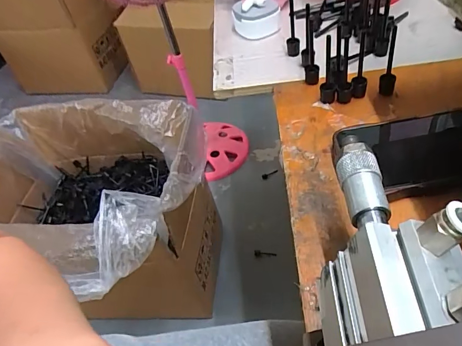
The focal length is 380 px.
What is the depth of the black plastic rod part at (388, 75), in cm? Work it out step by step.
Opposite edges: (397, 25), (383, 96)
Real size ~ 6.6 cm
Size in pixels = sqrt((397 - 383)**2 + (96 - 25)**2) = 72 px
Distance = focal length * real size / size in pixels = 380 * 6.6 / 72 = 34.8 cm
